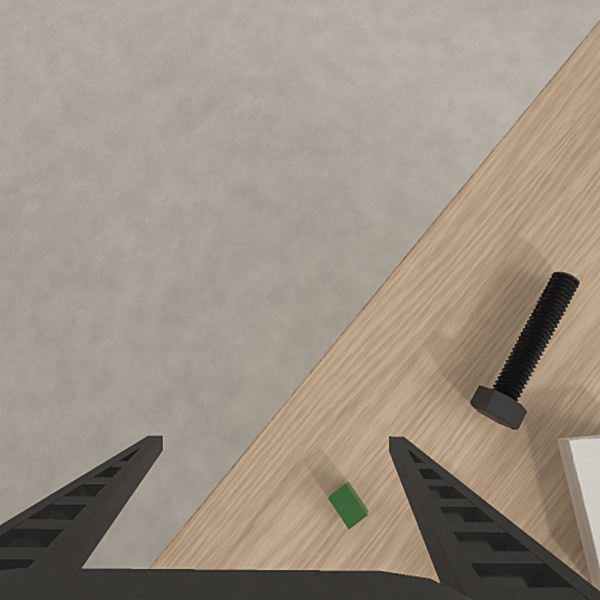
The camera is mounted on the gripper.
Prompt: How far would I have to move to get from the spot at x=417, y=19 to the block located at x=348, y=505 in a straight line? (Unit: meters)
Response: 1.213 metres.

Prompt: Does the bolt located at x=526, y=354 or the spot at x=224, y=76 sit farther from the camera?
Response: The spot at x=224, y=76.

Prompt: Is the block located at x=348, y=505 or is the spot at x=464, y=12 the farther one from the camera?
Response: The spot at x=464, y=12.

